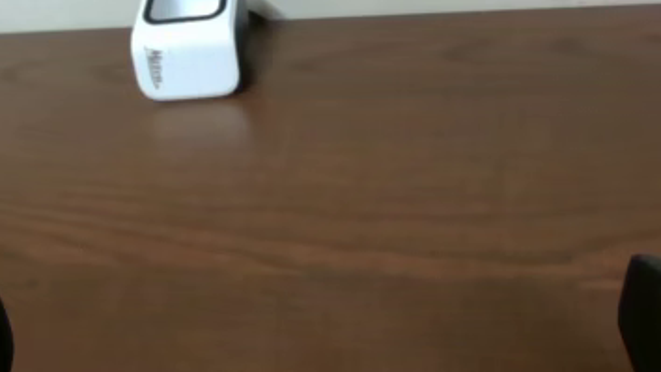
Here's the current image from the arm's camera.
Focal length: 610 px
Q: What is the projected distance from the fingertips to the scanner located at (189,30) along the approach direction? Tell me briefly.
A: Looking down the gripper's axis, the fingertips are behind the scanner located at (189,30) by 15.5in.
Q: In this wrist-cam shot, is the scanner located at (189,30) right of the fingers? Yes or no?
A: No
